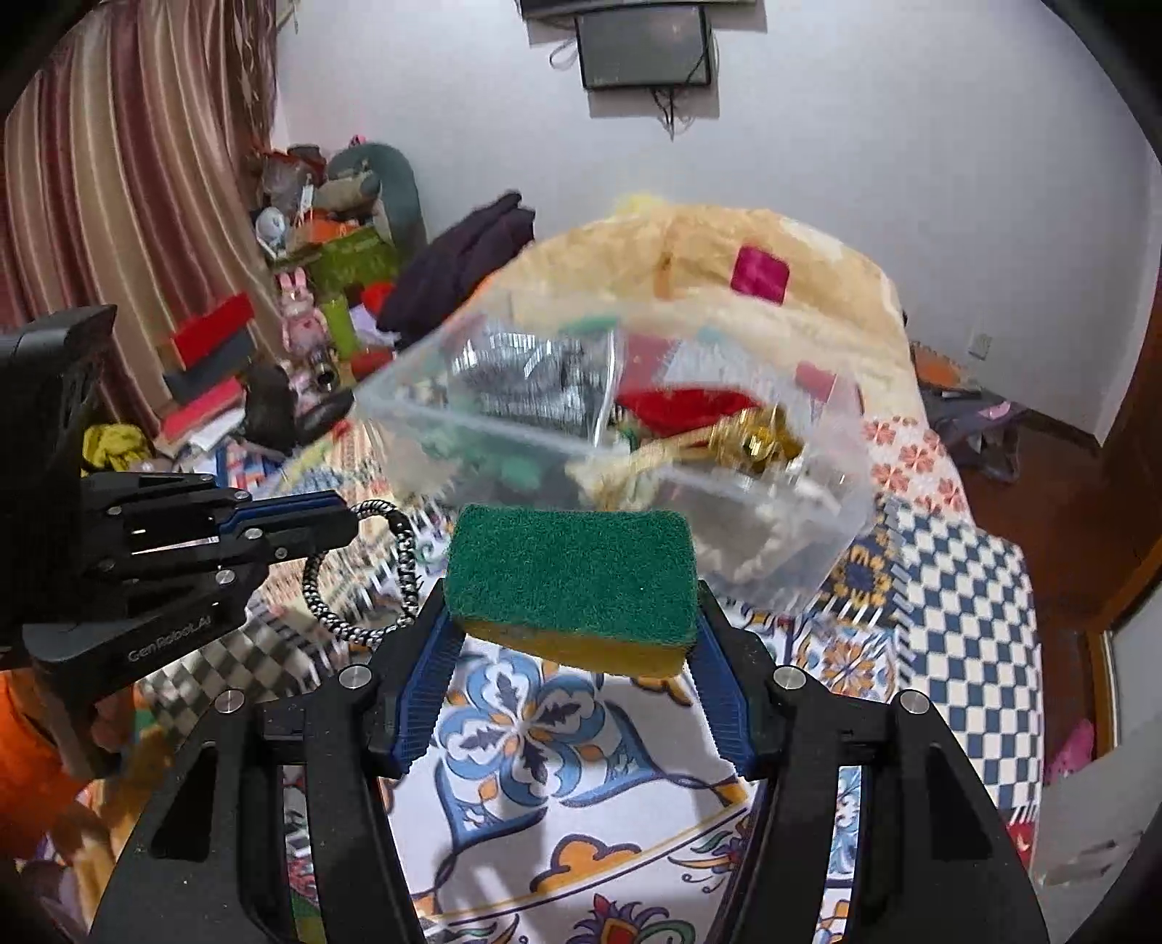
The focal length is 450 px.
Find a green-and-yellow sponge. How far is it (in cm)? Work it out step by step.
Pixel: (599, 591)
Edges: (444, 588), (695, 594)
Span in the image = sqrt((695 - 444)^2 + (594 - 588)^2) = 251 px
True span ≈ 5.9 cm
Distance from the camera = focal length * true span / span in the image = 450 * 5.9 / 251 = 10.6 cm
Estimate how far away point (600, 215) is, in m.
1.365
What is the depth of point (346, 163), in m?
1.342
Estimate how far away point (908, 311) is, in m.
1.131
